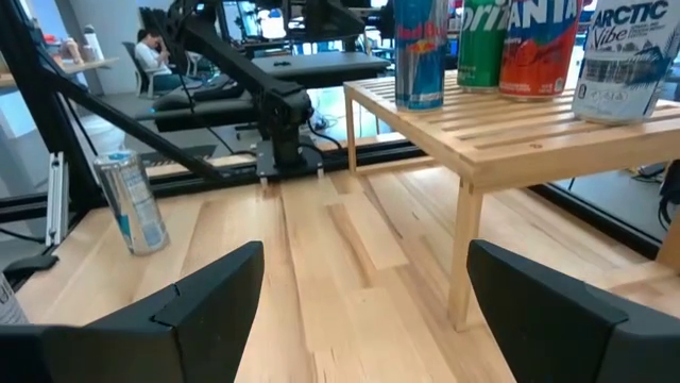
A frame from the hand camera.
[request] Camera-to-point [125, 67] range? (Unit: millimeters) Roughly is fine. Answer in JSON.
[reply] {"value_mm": 4416}
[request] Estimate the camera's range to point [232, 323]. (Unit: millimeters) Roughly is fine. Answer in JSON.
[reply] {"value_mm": 82}
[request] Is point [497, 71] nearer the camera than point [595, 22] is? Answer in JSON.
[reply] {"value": false}
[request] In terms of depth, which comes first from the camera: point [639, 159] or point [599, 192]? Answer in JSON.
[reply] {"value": "point [639, 159]"}
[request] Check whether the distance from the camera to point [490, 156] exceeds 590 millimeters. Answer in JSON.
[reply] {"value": false}
